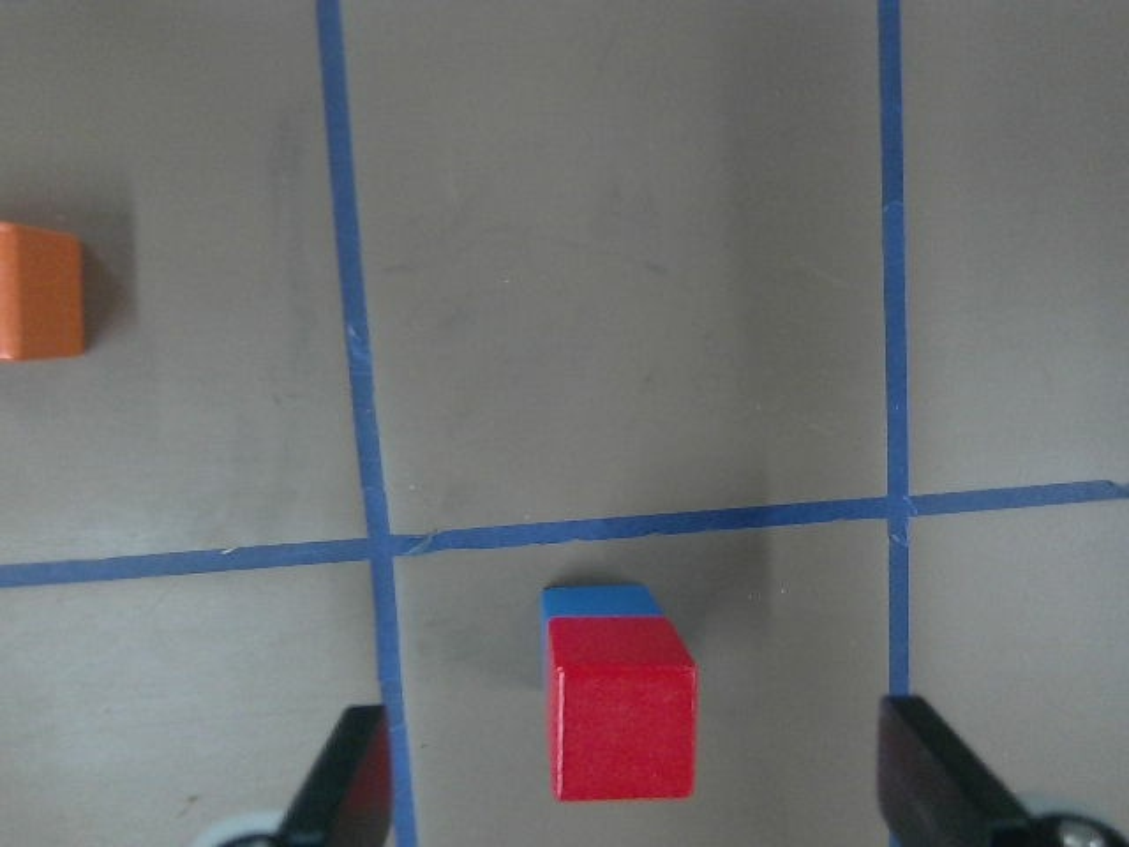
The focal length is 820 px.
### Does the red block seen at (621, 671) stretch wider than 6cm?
no

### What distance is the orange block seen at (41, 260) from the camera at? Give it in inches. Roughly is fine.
12in

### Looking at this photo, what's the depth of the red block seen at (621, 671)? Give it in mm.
270mm

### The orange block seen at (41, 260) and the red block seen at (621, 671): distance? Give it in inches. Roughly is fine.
10in

